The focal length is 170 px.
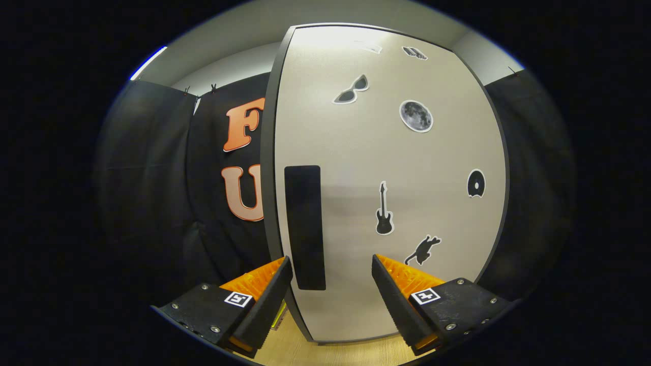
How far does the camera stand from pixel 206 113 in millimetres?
686

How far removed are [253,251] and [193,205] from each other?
449 mm

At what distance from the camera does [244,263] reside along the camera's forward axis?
0.726 m

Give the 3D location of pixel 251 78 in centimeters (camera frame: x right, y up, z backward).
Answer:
(-44.6, 72.7, -65.4)

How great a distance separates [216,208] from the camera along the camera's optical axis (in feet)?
2.365

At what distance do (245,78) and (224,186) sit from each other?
2.381 feet

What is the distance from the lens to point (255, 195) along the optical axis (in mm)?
694

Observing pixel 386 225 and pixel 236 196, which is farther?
pixel 236 196

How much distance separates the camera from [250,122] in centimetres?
66.5

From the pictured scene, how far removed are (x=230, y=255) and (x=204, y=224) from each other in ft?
0.789

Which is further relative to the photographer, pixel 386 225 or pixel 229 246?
pixel 229 246

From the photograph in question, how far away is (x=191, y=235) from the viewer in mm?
630

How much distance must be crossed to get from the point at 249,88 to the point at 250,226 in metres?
0.829

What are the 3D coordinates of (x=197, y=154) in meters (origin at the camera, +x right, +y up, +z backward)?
(-0.747, 0.230, -0.699)

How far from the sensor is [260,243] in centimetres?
71.7

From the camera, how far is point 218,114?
2.240 ft
